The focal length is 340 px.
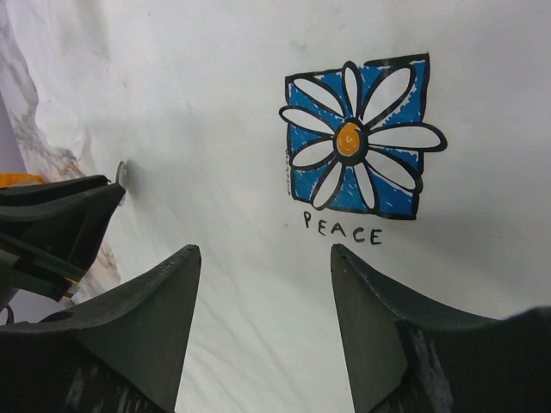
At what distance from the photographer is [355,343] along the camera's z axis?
10.1cm

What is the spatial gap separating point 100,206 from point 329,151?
8.17 inches

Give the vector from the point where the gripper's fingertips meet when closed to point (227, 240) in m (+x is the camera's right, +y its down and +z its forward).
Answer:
(-0.031, 0.004, 0.104)

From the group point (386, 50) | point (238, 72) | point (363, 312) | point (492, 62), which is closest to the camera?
point (363, 312)

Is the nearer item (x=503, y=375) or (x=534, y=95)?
(x=503, y=375)

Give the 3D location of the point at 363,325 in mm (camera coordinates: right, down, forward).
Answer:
(23, 32, 91)

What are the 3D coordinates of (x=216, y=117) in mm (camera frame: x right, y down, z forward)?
(-40, -59, 220)

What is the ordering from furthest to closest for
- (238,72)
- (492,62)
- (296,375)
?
1. (296,375)
2. (238,72)
3. (492,62)

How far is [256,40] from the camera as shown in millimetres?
177

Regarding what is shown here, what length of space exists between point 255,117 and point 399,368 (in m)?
0.16

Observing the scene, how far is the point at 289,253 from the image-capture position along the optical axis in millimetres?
212

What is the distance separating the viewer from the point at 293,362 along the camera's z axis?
0.24 meters

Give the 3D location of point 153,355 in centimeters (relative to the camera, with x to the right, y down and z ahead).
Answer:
(-3.4, 4.1, 9.3)

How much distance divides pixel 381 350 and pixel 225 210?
0.598ft

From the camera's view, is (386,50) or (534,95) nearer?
(534,95)

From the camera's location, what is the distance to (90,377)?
0.206 feet

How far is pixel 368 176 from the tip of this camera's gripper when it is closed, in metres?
0.06

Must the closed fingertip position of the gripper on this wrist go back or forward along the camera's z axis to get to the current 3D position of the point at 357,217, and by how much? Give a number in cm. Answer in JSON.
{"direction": "forward", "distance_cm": 2.2}

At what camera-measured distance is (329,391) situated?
226 mm

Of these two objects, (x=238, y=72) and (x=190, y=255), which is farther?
(x=238, y=72)

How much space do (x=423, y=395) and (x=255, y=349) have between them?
231 millimetres

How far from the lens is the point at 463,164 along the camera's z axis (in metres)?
0.13

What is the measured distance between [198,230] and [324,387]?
150 mm

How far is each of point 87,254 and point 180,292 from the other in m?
0.20

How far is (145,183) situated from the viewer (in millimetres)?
313

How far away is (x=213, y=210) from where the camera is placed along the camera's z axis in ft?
0.83

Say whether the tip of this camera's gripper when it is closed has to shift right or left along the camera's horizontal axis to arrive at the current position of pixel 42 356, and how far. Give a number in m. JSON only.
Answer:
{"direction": "left", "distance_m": 0.029}
